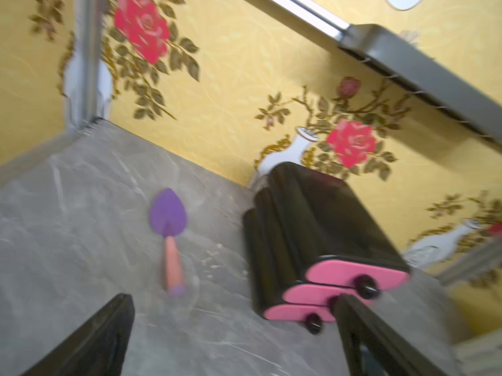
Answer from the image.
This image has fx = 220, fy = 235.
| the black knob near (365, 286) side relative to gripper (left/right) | Right |
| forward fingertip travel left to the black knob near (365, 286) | 139 mm |
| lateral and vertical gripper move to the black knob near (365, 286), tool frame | Right: 180 mm, then down: 157 mm |
